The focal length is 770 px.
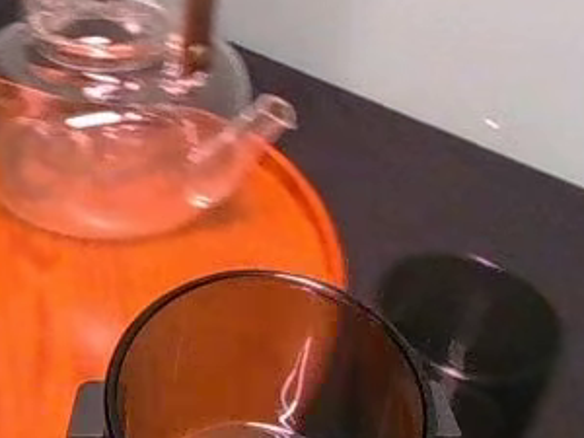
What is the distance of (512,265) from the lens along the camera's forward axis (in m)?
0.403

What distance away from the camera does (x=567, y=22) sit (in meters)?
0.453

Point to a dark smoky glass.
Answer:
(267, 400)

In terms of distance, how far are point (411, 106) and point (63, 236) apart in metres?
0.269

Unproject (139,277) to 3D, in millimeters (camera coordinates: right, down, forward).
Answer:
(-72, 27, 356)

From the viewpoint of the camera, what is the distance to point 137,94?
339mm

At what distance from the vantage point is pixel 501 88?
49.3cm

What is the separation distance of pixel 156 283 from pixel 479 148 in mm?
247

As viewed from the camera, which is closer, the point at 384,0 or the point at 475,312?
the point at 475,312

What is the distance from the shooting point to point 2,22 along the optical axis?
0.585m

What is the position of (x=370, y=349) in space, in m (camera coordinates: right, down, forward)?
(0.018, 0.031, 0.186)

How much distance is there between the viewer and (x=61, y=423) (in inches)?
11.21

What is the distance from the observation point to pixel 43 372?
303mm

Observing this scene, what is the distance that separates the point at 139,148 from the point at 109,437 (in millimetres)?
200

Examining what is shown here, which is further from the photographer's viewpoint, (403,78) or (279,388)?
(403,78)

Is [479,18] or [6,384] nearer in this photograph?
[6,384]

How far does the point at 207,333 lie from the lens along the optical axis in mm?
190

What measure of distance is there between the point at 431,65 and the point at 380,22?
0.046m
